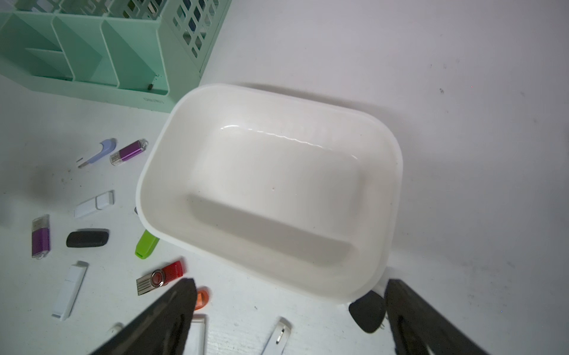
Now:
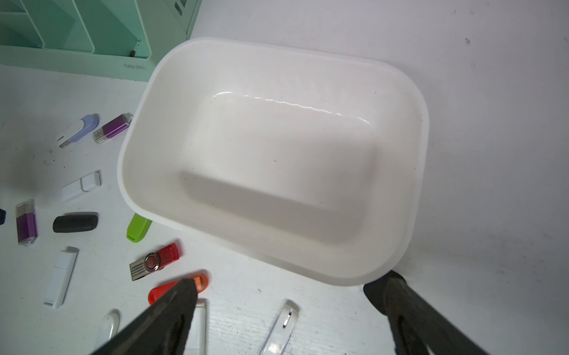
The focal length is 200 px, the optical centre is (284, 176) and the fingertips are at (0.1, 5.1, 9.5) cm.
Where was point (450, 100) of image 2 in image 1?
[426, 140]
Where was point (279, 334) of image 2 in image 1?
[272, 350]
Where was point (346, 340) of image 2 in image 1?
out of view
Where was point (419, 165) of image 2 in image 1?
[394, 201]
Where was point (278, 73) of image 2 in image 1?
[279, 114]
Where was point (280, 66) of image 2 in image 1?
[281, 109]
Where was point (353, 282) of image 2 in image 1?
[341, 299]
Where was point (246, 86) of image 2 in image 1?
[251, 121]
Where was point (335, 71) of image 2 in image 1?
[326, 117]
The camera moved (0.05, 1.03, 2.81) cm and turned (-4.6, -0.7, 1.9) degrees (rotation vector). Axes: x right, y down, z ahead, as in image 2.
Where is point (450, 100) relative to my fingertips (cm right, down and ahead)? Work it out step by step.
In image 1: (426, 140)
Lens distortion: small
With the camera's turn undone = (426, 140) rotated by (4.6, 0.7, -1.9) degrees = (431, 118)
Shift in x = 431 - 450 = -19 px
Pixels from centre = 431 - 284 = 147 px
Depth = (focal length · move right - pixels from centre · move ahead) / shift = (200 · 0.05 - 147 · 2.81) / (-19) = (10 - 413.07) / (-19) = -403.07 / (-19) = 21.2 cm
Right of the camera ≈ 17.7 cm
Down from the camera ≈ -7.6 cm
Offset = (right, down, depth) - fingertips = (17.7, -7.6, 21.2) - (0.1, 5.1, 9.5) = (17.6, -12.7, 11.7) cm
Between the fingers? no
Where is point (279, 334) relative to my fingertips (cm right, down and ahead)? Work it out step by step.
In image 1: (272, 350)
Lens distortion: small, but non-square pixels can throw off triangulation
Depth by eye ≈ 18.7 cm
Right of the camera ≈ -0.5 cm
Down from the camera ≈ 13.9 cm
Offset = (right, down, depth) - fingertips = (-0.5, 13.9, 18.7) - (0.1, 5.1, 9.5) = (-0.6, 8.8, 9.2) cm
Between the fingers? no
